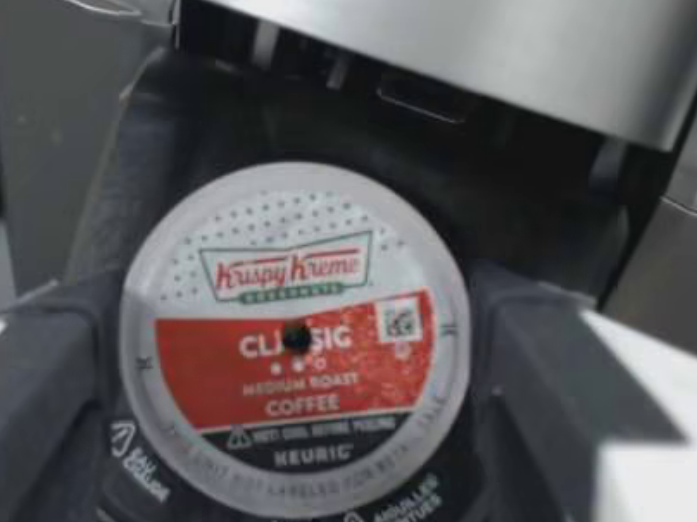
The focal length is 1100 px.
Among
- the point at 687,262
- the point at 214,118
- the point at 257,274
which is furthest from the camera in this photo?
the point at 687,262

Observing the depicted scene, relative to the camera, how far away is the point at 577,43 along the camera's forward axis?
0.479ft

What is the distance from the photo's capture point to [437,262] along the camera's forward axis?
12.3 cm

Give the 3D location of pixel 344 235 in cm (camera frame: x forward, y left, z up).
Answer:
(12.2, 0.0, 0.3)

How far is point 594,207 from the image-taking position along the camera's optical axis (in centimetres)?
19.8

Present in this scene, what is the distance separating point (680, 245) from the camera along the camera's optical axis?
0.806 feet

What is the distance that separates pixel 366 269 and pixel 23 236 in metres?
0.206

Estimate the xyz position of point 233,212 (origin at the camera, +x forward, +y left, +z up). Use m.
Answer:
(0.122, 0.013, 0.005)

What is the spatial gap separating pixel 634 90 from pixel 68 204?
174 mm

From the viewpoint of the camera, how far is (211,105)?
0.600ft

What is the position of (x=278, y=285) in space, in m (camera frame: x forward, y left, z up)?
(0.122, 0.008, -0.003)

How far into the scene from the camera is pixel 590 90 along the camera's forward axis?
0.488ft

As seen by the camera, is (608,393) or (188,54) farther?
(188,54)

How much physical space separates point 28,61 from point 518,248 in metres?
0.135

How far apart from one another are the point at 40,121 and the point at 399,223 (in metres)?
0.173

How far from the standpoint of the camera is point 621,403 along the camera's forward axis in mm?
79

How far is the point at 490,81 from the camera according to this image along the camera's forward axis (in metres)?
0.143

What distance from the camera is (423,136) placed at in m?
0.185

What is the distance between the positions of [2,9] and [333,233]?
0.163 m

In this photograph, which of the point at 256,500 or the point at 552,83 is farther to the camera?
the point at 552,83

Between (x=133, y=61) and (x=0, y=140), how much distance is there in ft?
0.195

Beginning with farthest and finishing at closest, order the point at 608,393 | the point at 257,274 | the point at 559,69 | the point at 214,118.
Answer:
the point at 214,118 → the point at 559,69 → the point at 257,274 → the point at 608,393
